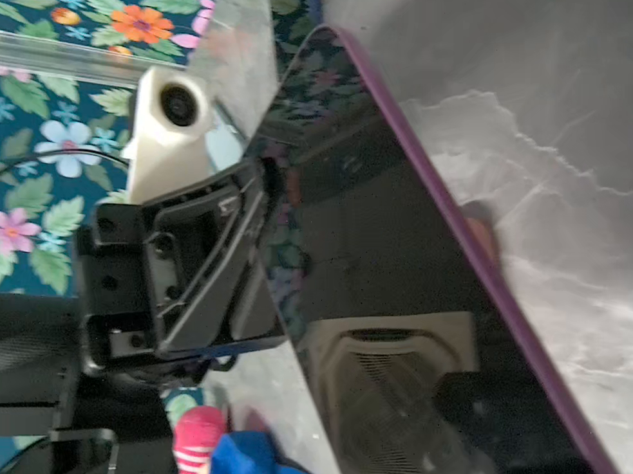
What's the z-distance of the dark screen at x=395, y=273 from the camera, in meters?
0.115 meters.
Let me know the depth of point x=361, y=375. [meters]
0.124 meters.
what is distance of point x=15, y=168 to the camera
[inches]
26.5 inches.
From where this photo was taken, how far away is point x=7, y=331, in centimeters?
22.3 centimeters.
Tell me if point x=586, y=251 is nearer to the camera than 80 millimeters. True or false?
False.
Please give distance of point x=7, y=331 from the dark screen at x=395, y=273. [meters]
0.219 meters.
